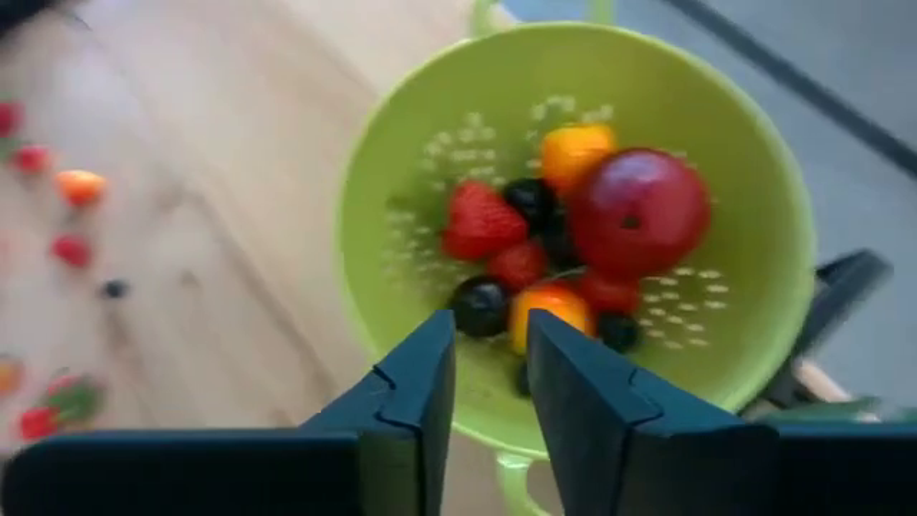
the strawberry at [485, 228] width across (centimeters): 3.4
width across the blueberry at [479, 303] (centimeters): 2.4
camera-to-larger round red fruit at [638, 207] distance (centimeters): 15.2
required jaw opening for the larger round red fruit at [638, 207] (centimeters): 4.7
